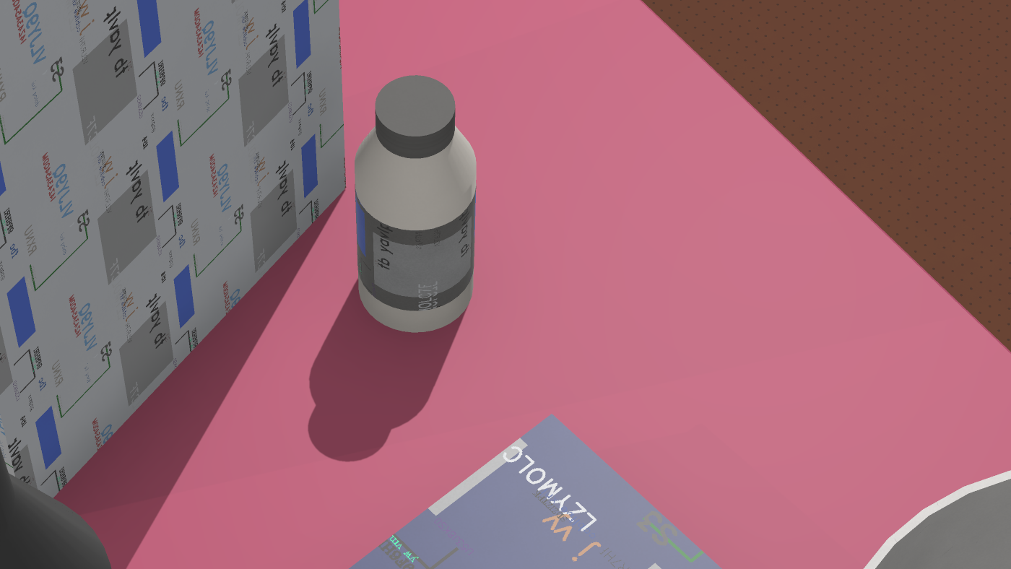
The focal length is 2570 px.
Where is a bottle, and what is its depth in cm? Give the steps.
Location: (415, 209)
Opposite edges: (355, 203), (475, 203)
Size in the image = 475 - 355 = 120 px
Actual size ~ 4.6 cm
Distance from the camera = focal length * actual size / size in the image = 2570 * 4.6 / 120 = 98.5 cm
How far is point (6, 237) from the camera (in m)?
0.860
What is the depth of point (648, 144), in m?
1.100
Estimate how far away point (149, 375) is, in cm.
100.7
